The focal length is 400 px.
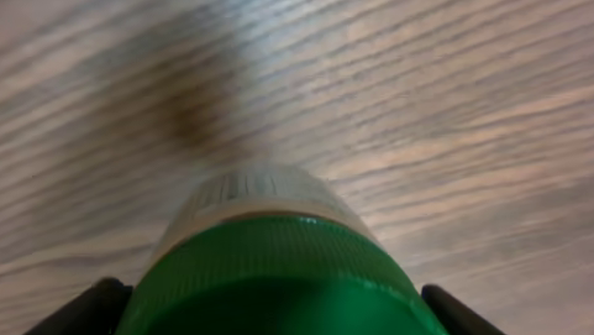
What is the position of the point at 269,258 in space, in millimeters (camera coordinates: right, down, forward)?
(-5, 15, 68)

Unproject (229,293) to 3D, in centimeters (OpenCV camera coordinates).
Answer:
(-1.1, 2.0, 6.2)

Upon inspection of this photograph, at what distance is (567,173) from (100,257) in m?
0.258

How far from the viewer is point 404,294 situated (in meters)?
0.070

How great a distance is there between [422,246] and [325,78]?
0.111 metres

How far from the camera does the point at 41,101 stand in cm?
16.8

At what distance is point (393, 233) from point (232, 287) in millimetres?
174

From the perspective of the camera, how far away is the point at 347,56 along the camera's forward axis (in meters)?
0.191

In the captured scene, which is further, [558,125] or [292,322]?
[558,125]

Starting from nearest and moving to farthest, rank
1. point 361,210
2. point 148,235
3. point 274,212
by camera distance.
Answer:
1. point 274,212
2. point 148,235
3. point 361,210

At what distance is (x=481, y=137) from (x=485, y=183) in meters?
0.027

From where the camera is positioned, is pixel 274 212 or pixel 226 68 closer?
pixel 274 212

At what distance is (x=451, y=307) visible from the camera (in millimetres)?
83

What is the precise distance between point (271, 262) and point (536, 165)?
0.214m

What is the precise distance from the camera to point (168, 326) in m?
0.061

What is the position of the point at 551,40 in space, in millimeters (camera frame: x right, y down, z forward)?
(129, -65, 210)

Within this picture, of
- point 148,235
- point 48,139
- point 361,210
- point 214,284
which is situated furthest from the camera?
point 361,210

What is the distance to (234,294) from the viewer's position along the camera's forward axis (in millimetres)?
62

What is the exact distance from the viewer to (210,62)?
17.9 centimetres

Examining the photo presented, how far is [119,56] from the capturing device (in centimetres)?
17.0

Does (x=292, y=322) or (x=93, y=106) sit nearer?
(x=292, y=322)

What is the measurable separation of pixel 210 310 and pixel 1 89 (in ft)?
0.535

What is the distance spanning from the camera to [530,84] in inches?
8.46
